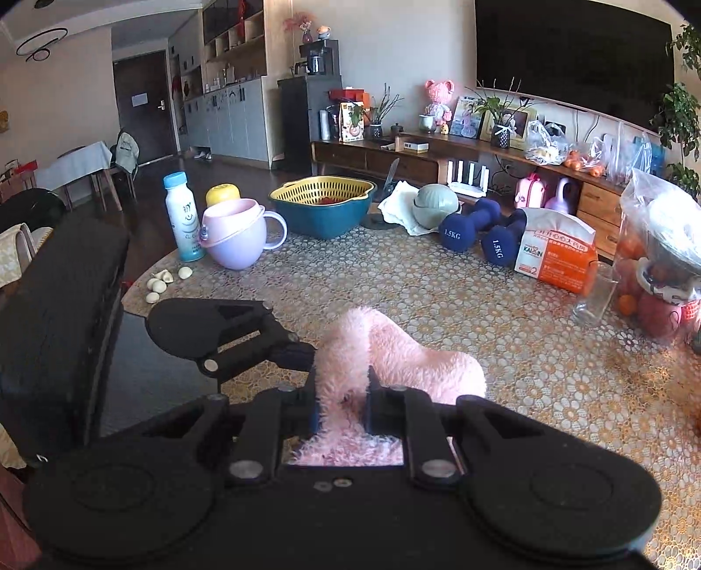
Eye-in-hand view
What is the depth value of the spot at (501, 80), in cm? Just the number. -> 140.4
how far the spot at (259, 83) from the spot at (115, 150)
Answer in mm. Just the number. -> 1554
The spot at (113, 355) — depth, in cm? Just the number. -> 11.8
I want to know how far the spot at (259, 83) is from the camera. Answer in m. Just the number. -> 2.551
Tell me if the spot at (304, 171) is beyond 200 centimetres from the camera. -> Yes.
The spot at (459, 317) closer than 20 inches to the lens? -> Yes.
